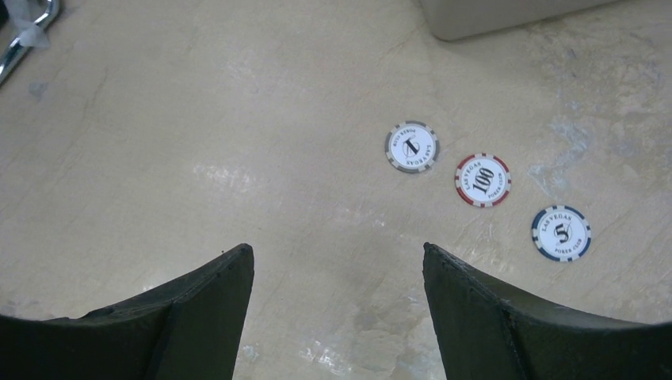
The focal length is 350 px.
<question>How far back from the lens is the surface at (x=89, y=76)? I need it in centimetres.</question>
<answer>28.5 centimeters</answer>
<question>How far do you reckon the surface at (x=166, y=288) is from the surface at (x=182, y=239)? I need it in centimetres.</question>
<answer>18.5 centimeters</answer>
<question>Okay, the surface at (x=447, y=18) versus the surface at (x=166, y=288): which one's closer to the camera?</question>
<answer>the surface at (x=166, y=288)</answer>
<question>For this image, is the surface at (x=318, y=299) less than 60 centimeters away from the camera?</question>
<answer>yes</answer>
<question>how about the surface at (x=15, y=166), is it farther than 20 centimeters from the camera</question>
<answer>yes</answer>
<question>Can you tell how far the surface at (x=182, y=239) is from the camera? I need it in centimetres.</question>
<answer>26.1 centimeters</answer>
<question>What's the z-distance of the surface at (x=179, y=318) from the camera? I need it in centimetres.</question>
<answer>7.8 centimeters</answer>
